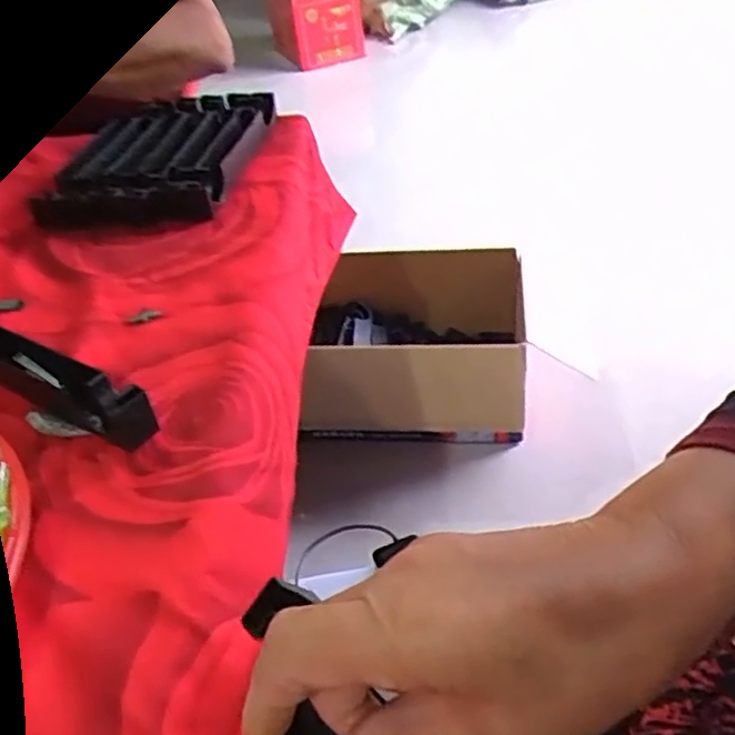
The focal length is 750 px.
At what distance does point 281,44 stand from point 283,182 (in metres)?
1.557

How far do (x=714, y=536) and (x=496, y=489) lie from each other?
2.685 ft

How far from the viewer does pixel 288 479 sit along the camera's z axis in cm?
46.3

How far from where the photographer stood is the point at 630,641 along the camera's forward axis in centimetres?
21.2

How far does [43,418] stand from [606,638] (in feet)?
1.116

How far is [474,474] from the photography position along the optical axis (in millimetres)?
1036

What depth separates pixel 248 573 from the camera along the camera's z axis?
39.0cm

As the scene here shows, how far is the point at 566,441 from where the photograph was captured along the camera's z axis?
1.053 meters

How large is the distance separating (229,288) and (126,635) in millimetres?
258

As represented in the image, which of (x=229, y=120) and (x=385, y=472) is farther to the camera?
(x=385, y=472)

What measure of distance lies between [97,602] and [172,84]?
58.2 centimetres

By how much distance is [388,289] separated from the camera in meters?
1.158

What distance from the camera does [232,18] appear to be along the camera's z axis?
2316mm

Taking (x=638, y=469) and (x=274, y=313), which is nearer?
(x=274, y=313)

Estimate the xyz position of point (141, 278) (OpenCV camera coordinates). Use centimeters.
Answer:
(-16.5, -6.5, 54.8)

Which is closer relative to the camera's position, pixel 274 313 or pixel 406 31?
pixel 274 313

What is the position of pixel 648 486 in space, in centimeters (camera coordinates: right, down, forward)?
(10.1, 4.3, 27.0)

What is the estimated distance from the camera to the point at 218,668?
329 mm

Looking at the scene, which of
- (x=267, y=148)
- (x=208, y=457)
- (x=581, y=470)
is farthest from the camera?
(x=581, y=470)

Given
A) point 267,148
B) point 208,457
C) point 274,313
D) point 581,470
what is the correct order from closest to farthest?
1. point 208,457
2. point 274,313
3. point 267,148
4. point 581,470

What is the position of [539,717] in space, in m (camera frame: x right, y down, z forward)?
(0.048, 0.099, 0.212)

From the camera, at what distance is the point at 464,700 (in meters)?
0.216

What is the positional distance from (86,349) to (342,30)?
1.839m
